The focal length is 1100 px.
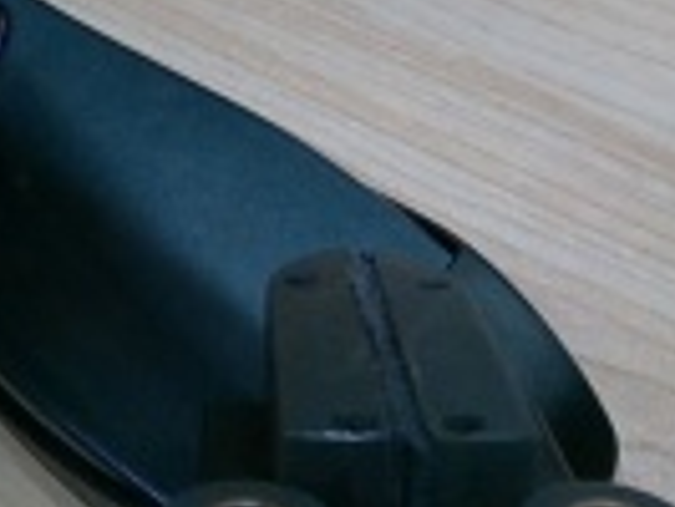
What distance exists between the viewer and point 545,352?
0.356 ft

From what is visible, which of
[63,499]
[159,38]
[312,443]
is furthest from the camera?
[159,38]

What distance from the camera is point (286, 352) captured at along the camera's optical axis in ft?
0.27

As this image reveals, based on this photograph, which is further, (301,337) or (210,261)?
(210,261)

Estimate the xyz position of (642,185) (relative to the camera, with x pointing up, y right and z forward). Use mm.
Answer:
(9, 39, 146)

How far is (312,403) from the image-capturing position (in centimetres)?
7.5

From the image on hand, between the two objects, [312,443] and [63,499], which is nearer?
[312,443]

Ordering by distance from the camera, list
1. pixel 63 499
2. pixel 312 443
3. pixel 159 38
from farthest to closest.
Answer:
pixel 159 38
pixel 63 499
pixel 312 443

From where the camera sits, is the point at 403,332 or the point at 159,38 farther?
the point at 159,38

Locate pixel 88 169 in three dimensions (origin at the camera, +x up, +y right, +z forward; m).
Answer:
(0.011, -0.032, 0.139)

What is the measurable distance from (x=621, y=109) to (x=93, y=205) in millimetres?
73

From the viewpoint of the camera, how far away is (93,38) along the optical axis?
15.4 centimetres

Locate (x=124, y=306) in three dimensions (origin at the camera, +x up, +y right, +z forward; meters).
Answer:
(-0.006, -0.025, 0.125)

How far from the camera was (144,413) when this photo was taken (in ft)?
0.35

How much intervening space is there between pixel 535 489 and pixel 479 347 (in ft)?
0.04

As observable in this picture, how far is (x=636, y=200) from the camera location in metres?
0.14

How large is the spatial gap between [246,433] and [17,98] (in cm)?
8.2

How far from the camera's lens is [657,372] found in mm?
129

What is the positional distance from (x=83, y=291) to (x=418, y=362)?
0.06 metres

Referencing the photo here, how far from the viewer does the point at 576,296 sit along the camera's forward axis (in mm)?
137

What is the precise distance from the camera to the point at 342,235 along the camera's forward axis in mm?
117
